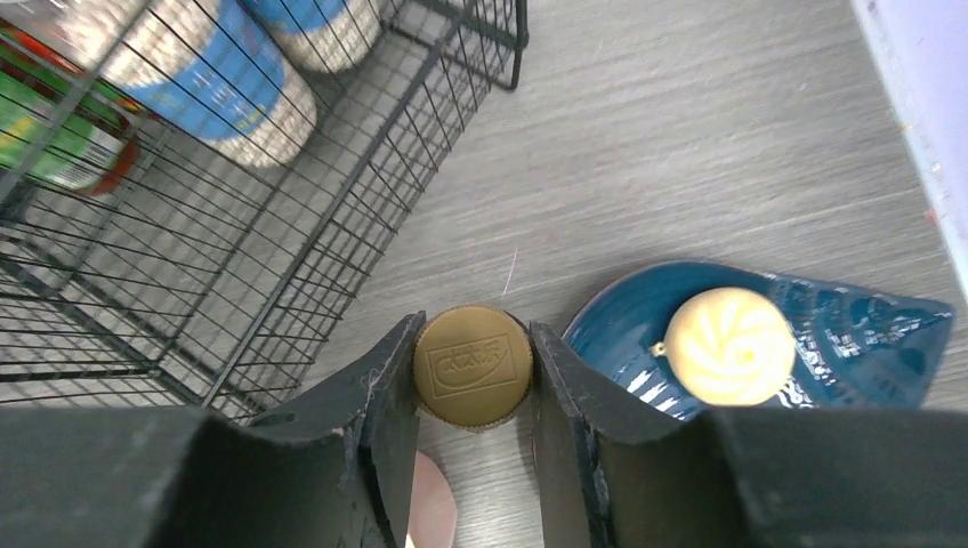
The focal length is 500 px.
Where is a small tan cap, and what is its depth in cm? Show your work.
Pixel: (472, 354)
Endpoints: (473, 306), (473, 428)
Size in pixels = 428 - 306 = 122 px
True size ≈ 2.8 cm
Distance from the camera = focal length × true size / size in pixels = 500 × 2.8 / 122 = 11.5 cm
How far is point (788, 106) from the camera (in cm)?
29.0
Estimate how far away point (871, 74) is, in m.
0.289
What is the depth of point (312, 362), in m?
0.287
